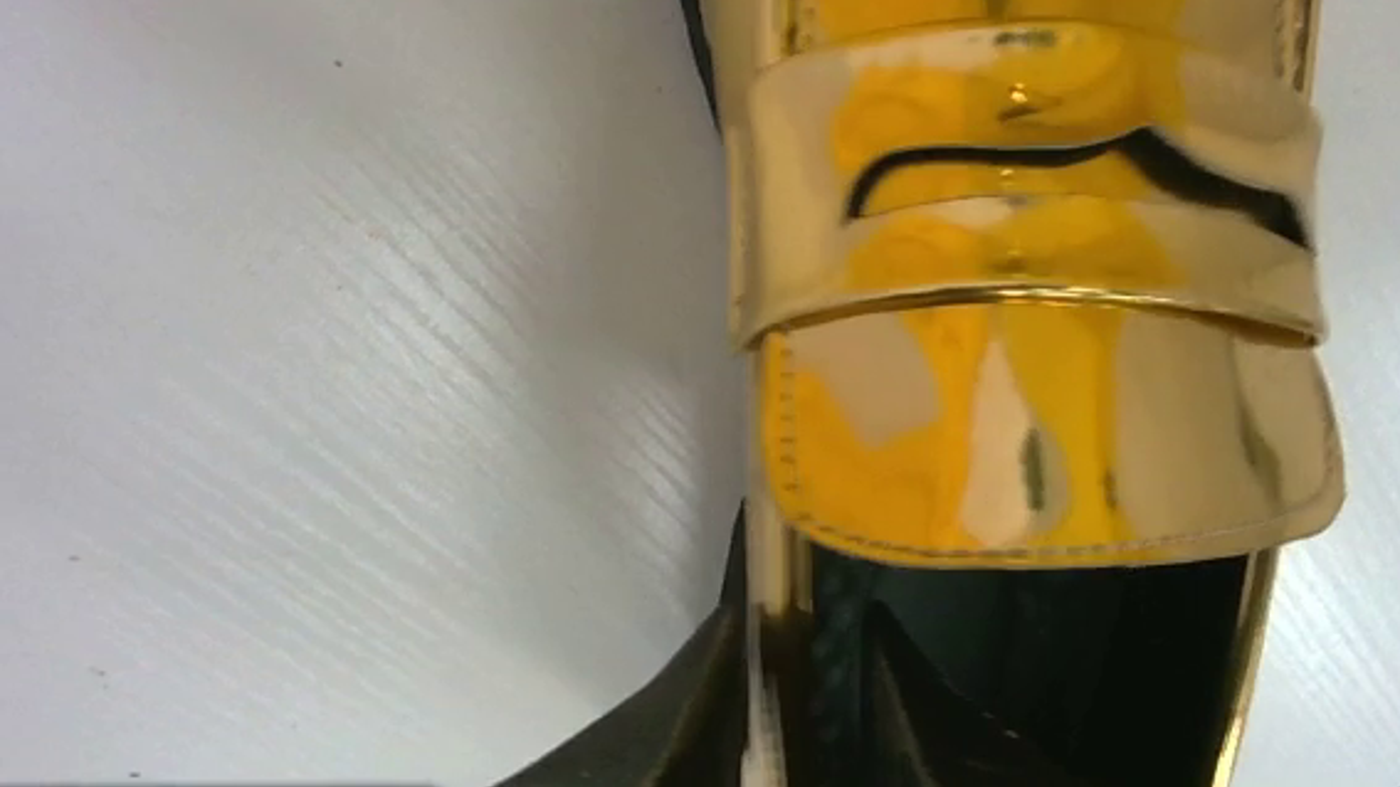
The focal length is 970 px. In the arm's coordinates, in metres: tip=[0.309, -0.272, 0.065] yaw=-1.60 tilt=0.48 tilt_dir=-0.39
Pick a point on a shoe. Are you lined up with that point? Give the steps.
Shoe: pixel (1038, 277)
Where the gripper would land: (793, 625)
Gap right in the image ≈ 0.023 m
Gap up in the image ≈ 0.058 m
Image right, in the arm's axes = (cos(yaw), sin(yaw)) = (cos(-1.60), sin(-1.60)) = (-0.029, -1.000)
Image up, in the arm's axes = (-sin(yaw), cos(yaw)) = (1.000, -0.029)
Move = gap right * image right + gap up * image up = 0.023 * (-0.029, -1.000) + 0.058 * (1.000, -0.029) = (0.057, -0.025) m
Goal = tip + move = (0.309, -0.272) + (0.057, -0.025) = (0.366, -0.297) m
Distance to move = sqrt(0.057^2 + (-0.025)^2) = 0.062 m
Lined up (within 0.02 m)? 0.062 >= 0.02, so no
